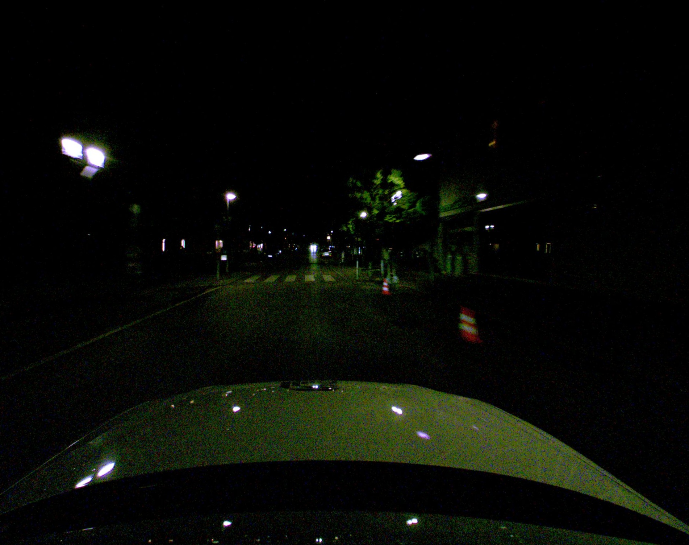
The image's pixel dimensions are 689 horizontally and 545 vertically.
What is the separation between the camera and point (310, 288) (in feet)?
45.5

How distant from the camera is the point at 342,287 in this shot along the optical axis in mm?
14274

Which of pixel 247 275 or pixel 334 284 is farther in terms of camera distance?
pixel 247 275

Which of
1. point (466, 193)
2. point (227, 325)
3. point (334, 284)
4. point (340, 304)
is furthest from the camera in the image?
point (466, 193)

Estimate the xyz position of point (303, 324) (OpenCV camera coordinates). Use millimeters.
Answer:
(-844, 1054, 7267)

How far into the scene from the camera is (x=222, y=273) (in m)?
21.6

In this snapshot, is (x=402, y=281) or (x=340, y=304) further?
(x=402, y=281)

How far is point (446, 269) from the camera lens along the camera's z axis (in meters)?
19.9

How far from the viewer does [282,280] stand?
17.5 metres

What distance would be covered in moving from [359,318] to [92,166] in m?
9.01

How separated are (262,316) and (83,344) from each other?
360 centimetres

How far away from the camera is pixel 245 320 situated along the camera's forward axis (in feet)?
25.1

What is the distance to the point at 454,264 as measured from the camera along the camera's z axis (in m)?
20.1

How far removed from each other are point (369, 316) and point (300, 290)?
201 inches

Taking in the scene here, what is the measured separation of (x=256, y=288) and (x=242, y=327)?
7014 mm

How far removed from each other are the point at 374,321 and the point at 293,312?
219 centimetres

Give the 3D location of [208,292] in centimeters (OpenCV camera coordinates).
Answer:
(-488, 75, 1230)

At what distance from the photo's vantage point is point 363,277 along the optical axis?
18509mm

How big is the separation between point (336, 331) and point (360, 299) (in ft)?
13.8

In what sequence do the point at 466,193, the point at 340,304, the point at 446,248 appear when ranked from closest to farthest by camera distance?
1. the point at 340,304
2. the point at 466,193
3. the point at 446,248

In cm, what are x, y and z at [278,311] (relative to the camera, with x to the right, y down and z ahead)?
(-167, 97, 886)

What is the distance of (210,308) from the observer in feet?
30.1
